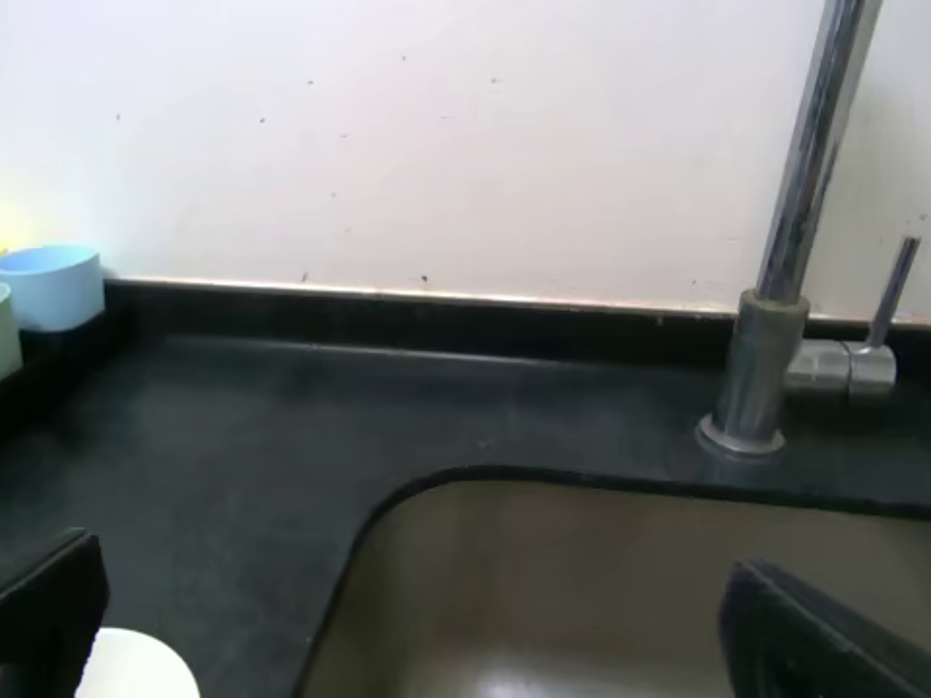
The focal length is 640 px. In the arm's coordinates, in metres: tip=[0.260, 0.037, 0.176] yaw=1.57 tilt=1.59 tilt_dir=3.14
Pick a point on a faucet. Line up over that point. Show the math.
Faucet: pixel (784, 254)
Going straight down, the gripper lands: below the picture
Offset right in the picture ≈ 0.195 m
Offset up in the picture ≈ 0.254 m
Picture right, in the arm's axes = (cos(yaw), sin(yaw)) = (cos(1.57), sin(1.57)) = (0.001, 1.000)
Picture up, in the arm's axes = (-sin(yaw), cos(yaw)) = (-1.000, 0.001)
Move = offset right × picture right + offset up × picture up = 0.195 × (0.001, 1.000) + 0.254 × (-1.000, 0.001) = (-0.254, 0.195) m
New position = tip + move = (0.260, 0.037) + (-0.254, 0.195) = (0.006, 0.232) m
Distance to move = √((-0.254)² + 0.195²) = 0.320 m
Lined up already (within 0.02 m)? 0.320 ≥ 0.02, so no
